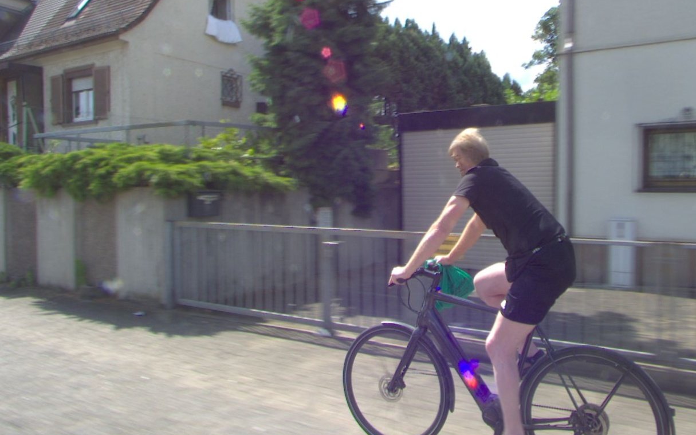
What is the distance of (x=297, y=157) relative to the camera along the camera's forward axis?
8.89 metres

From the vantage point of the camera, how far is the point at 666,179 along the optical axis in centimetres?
776

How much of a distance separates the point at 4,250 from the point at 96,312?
346cm

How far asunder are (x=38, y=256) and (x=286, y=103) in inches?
168

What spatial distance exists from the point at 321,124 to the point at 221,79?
944cm

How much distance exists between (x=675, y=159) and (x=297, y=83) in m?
5.58

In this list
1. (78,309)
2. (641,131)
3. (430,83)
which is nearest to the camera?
(78,309)

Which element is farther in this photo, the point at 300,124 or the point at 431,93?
the point at 431,93

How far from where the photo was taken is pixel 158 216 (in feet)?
23.1

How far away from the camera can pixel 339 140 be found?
29.7 ft

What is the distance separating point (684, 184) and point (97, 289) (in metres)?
8.10

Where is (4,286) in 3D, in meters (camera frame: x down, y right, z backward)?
(0.98, -5.08, -8.86)

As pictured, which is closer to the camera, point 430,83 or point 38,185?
point 38,185

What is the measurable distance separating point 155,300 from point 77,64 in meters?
11.6

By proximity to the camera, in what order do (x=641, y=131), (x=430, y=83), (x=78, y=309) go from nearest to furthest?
(x=78, y=309) < (x=641, y=131) < (x=430, y=83)

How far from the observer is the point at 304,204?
896 centimetres

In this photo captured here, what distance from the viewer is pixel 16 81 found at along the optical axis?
1858 cm

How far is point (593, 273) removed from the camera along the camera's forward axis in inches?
97.0

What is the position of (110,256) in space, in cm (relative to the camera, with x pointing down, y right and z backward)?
(50, -315, -783)

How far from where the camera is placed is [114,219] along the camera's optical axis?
7.79 meters

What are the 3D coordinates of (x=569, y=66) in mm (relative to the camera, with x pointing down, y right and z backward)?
(-2132, 3258, -7962)

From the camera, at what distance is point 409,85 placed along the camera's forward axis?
16.7m

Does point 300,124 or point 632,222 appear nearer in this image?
point 632,222
